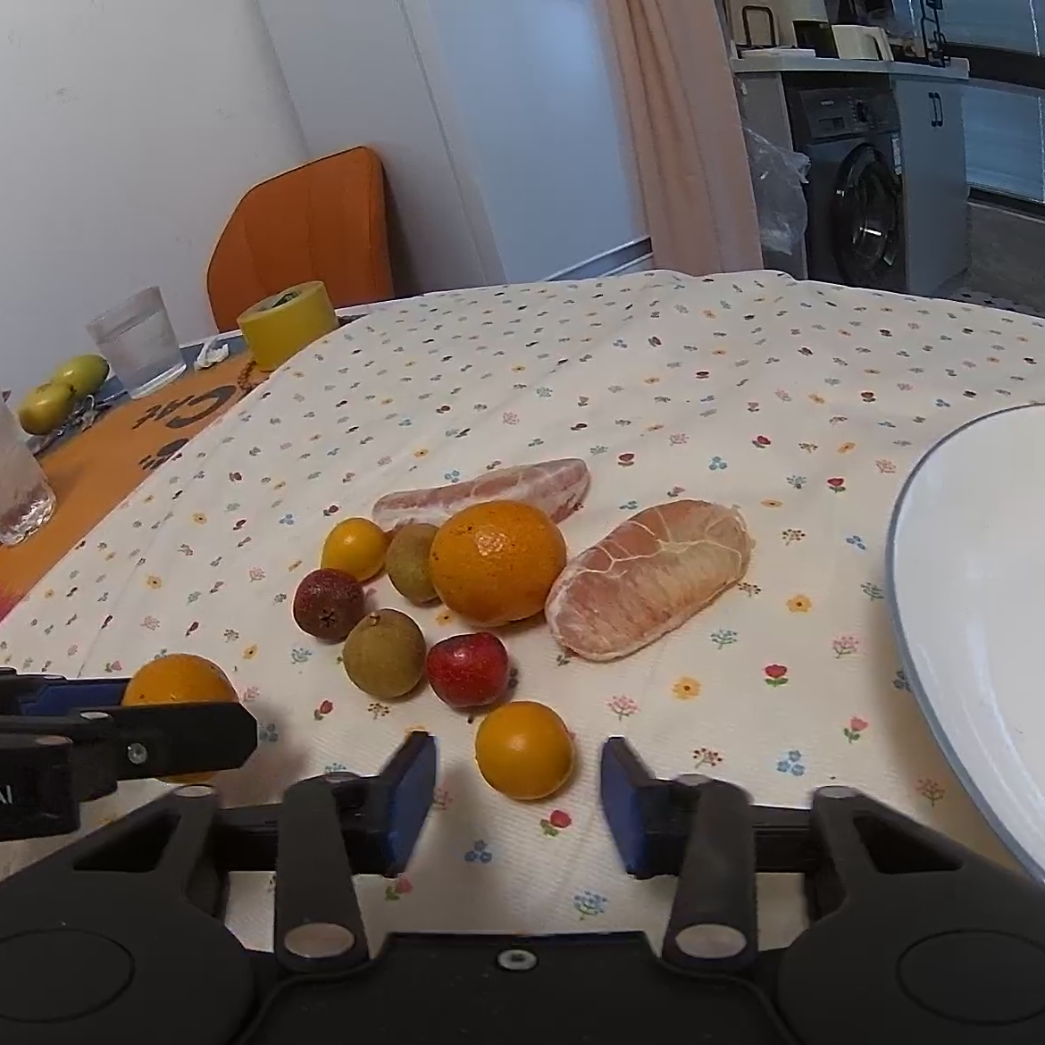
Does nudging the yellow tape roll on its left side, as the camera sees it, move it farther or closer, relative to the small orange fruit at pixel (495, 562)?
closer

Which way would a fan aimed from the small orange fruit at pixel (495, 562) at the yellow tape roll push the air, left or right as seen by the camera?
left

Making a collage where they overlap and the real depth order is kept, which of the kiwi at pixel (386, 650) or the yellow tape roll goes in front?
the kiwi

